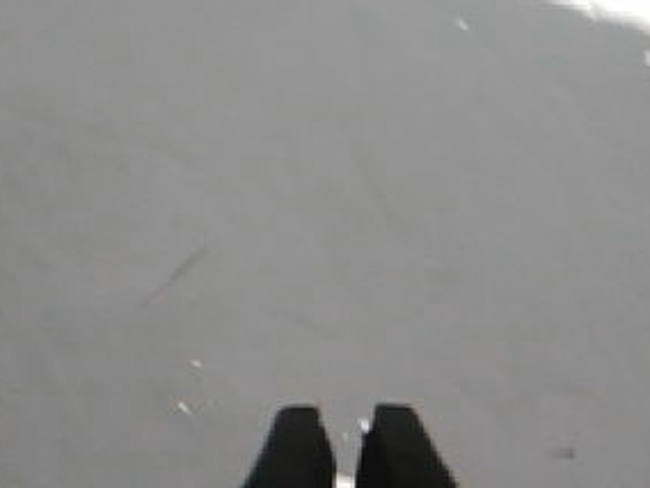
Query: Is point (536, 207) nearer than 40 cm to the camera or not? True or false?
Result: True
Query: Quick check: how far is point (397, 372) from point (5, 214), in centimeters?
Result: 8.6 cm
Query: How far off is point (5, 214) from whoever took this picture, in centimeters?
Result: 22.5 cm
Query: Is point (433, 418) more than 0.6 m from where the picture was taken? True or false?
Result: False
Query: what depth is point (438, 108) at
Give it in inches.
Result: 9.8 in
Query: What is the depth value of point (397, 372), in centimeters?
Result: 24.0 cm
